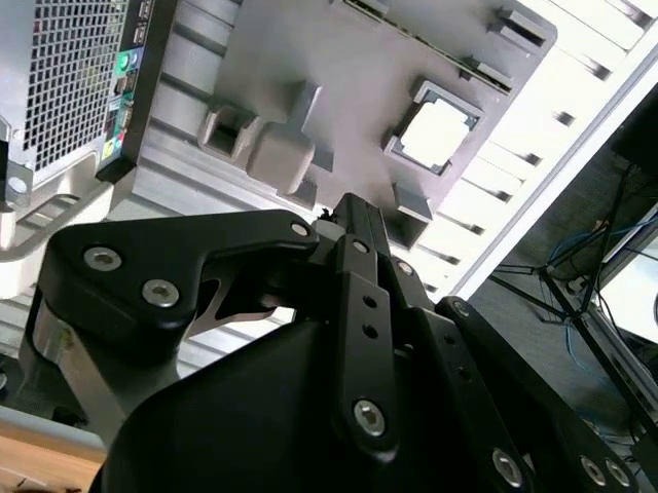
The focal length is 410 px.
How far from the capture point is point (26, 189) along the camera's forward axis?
0.692 ft

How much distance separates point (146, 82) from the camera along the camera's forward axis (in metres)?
0.31

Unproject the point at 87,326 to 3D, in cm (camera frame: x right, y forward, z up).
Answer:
(-4.2, 7.0, -1.4)

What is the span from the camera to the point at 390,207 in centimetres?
37.5

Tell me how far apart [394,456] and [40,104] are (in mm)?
240

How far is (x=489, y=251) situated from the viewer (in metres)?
0.41

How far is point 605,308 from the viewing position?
3.638 feet

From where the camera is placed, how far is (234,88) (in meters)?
0.33

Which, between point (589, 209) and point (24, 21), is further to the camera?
point (589, 209)

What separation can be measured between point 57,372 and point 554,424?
102mm

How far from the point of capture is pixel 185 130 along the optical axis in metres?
0.35

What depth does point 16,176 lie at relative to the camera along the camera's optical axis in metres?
0.21

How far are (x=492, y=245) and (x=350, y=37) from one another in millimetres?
236

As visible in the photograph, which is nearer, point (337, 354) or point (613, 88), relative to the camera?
point (337, 354)

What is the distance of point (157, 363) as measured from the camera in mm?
72

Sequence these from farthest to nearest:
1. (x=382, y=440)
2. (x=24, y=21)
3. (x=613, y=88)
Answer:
1. (x=613, y=88)
2. (x=24, y=21)
3. (x=382, y=440)

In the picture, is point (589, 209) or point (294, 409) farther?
point (589, 209)

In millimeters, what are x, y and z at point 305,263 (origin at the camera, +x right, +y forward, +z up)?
(-6, 108, -5)

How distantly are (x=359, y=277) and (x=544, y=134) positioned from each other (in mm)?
314

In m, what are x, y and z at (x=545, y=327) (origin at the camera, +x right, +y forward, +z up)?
(0.821, 1.524, -0.311)

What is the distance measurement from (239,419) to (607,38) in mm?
375

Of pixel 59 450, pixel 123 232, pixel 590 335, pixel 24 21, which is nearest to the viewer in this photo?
pixel 123 232

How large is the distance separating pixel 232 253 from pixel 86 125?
0.24 metres
